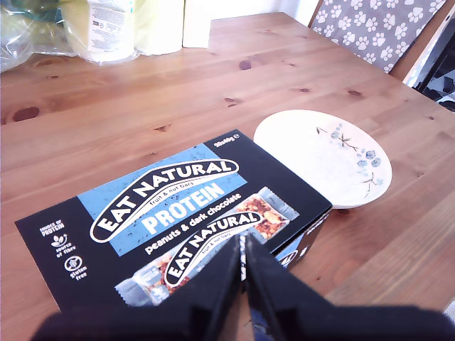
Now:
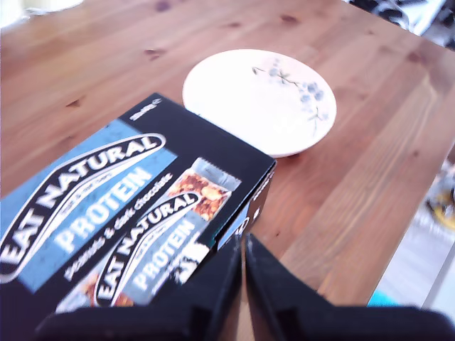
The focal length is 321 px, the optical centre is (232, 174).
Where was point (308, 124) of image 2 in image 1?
[362, 186]
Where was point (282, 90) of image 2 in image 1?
[341, 152]
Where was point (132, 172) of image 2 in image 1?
[209, 186]
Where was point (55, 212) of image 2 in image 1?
[146, 201]
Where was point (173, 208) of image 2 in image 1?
[238, 221]
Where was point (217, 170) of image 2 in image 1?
[279, 200]
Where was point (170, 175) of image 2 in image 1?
[239, 195]
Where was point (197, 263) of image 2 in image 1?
hidden
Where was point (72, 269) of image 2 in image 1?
[152, 246]
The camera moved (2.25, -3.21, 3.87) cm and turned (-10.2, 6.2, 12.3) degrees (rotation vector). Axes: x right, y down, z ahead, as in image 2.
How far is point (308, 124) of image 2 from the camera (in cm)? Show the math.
Match in image 1: (362, 186)
Lens distortion: small
Corrected for the turn = (362, 186) rotated by (10.2, -6.2, -12.3) degrees = (319, 106)
Shift in y = 106 - 124 = -18 px
Pixels from centre = 106 - 174 = -68 px
Depth = (focal length * move down - pixels from centre * move ahead) / shift = (321 * (-3.21) - (-68) * 3.87) / (-18) = (-1030.41 - (-263.16)) / (-18) = -767.25 / (-18) = 42.6 cm
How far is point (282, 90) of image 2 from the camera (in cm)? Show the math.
Match in image 1: (341, 152)
Lens distortion: small
Corrected for the turn = (341, 152) rotated by (10.2, -6.2, -12.3) degrees = (293, 76)
Shift in y = 76 - 90 = -14 px
Pixels from centre = 76 - 174 = -98 px
Depth = (focal length * move down - pixels from centre * move ahead) / shift = (321 * (-3.21) - (-98) * 3.87) / (-14) = (-1030.41 - (-379.26)) / (-14) = -651.15 / (-14) = 46.5 cm
